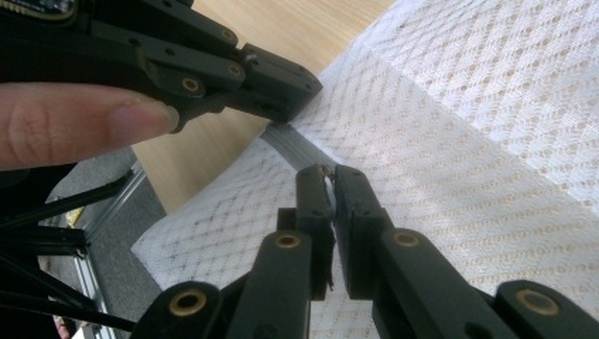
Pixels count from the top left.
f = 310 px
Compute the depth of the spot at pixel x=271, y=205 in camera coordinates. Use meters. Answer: 0.133 m
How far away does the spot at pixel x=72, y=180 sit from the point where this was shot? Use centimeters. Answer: 134.4 cm
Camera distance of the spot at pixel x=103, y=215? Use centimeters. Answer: 117.8 cm
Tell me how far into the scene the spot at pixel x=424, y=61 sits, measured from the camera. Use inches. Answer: 5.1 in
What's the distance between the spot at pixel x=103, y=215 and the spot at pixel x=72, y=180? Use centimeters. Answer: 32.3 cm
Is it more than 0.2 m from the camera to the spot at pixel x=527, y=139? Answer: Nope
